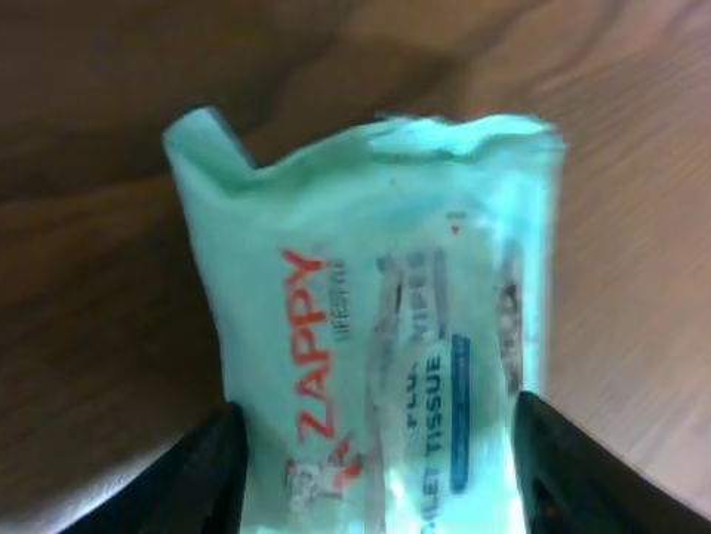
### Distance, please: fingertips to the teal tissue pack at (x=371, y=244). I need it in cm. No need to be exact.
The teal tissue pack at (x=371, y=244) is 4 cm away.

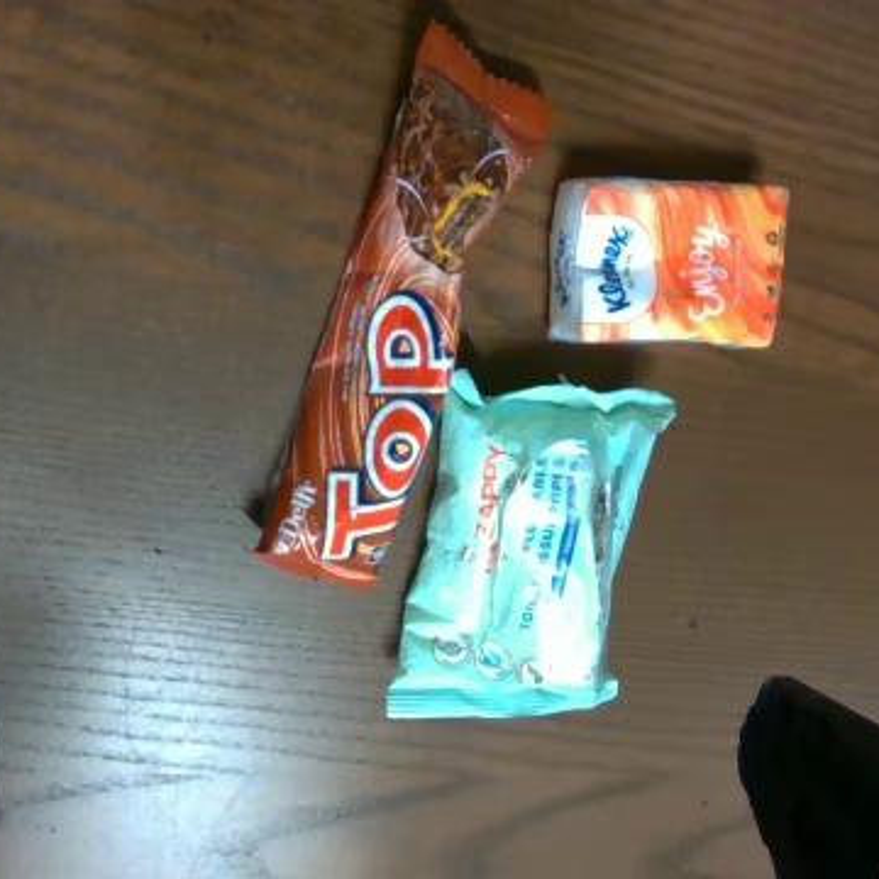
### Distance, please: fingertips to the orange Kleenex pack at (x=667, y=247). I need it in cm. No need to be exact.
The orange Kleenex pack at (x=667, y=247) is 20 cm away.

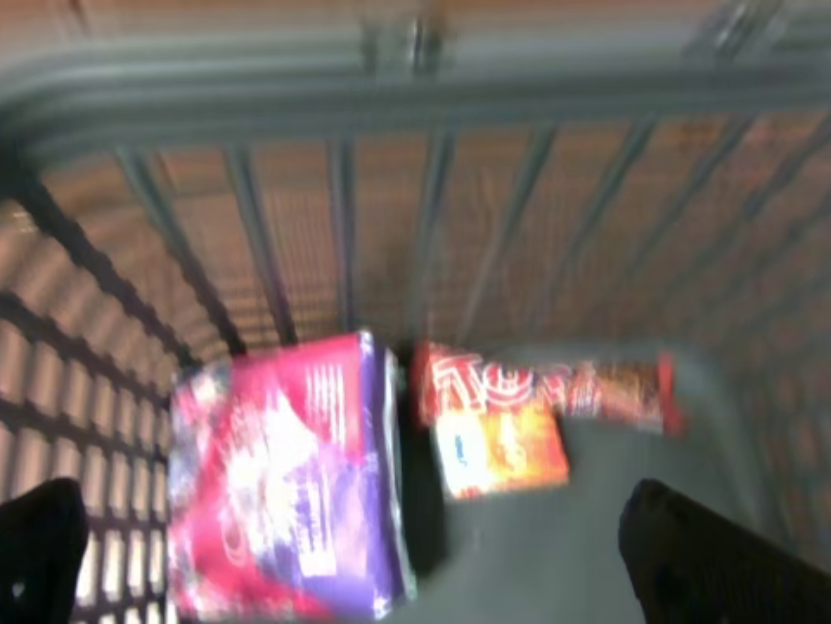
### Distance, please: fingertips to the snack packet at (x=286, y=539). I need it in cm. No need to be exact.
The snack packet at (x=286, y=539) is 19 cm away.

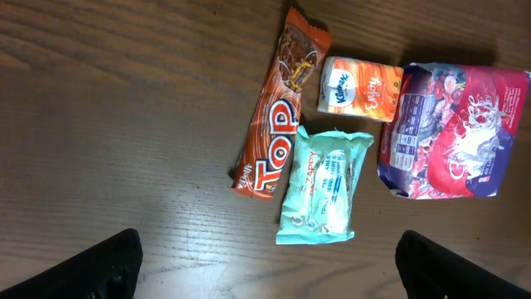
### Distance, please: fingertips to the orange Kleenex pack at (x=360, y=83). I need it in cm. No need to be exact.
The orange Kleenex pack at (x=360, y=83) is 20 cm away.

